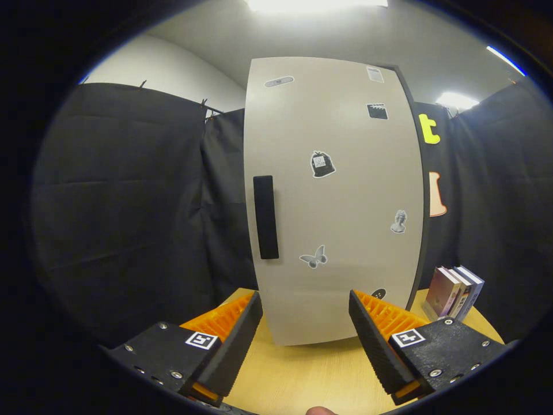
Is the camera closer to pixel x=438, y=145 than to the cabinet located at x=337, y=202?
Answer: No.
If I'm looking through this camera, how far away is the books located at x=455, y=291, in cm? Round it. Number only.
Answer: 31
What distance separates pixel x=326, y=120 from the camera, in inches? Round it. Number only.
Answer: 11
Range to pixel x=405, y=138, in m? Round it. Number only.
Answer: 0.28
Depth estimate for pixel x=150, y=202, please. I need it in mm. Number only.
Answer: 825
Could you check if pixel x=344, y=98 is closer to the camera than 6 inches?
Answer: No.
